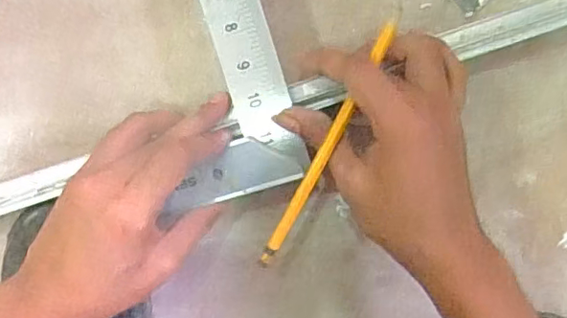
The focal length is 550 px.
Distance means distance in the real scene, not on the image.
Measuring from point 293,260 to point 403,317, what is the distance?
98 mm

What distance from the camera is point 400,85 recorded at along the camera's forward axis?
1.000 feet

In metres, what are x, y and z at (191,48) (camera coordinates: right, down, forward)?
(-0.068, -0.081, 0.404)

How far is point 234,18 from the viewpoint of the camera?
0.35 metres

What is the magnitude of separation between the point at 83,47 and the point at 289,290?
0.788 ft

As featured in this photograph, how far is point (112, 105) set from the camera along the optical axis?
0.41 meters

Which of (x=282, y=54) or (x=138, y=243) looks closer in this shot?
(x=138, y=243)

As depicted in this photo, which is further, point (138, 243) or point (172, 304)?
point (172, 304)

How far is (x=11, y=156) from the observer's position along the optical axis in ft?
1.39

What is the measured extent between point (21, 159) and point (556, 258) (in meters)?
0.41

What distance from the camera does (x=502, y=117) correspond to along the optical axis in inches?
15.88

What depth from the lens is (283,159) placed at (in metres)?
0.36

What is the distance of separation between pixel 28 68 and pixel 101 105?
0.196 feet

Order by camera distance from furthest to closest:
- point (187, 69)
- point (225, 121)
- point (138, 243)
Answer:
point (187, 69), point (225, 121), point (138, 243)

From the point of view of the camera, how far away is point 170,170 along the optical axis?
0.32m

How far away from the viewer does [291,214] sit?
336mm

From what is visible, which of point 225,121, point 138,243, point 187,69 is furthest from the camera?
point 187,69

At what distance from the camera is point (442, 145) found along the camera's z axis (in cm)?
30.1

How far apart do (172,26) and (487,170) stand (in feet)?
0.84

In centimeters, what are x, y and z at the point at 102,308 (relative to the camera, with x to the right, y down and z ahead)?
(-10.9, 9.0, 33.2)

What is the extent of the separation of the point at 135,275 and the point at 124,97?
0.14 metres

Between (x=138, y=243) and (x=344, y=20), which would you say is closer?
(x=138, y=243)

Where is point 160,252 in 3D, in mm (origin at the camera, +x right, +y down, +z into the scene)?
(-76, 58, 341)
